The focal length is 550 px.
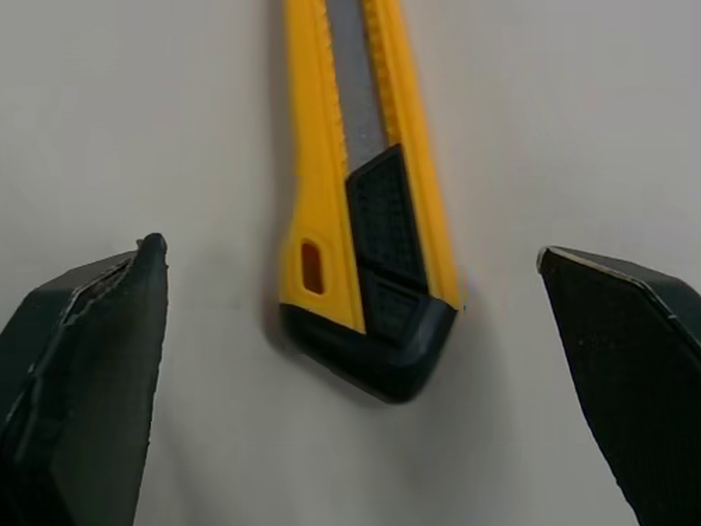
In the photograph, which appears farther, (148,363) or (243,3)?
(243,3)

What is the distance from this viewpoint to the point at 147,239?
0.304 feet

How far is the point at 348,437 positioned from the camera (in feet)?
0.368

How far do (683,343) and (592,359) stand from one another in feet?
0.067

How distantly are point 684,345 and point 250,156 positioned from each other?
0.323ft

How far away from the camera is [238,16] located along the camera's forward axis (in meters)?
0.147

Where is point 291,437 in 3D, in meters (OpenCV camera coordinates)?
(-0.012, 0.035, 0.112)

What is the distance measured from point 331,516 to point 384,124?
0.277ft

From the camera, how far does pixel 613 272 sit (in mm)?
78

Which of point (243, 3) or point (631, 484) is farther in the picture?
point (243, 3)

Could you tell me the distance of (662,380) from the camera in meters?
0.068

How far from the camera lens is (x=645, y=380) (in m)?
0.071

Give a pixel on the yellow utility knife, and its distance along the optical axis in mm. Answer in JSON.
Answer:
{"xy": [352, 116], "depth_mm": 128}

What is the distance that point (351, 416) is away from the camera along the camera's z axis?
0.113m

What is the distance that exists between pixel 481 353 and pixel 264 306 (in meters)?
0.047

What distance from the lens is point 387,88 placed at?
129 mm

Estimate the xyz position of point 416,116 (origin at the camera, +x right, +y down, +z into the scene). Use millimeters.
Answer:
(15, -34, 125)
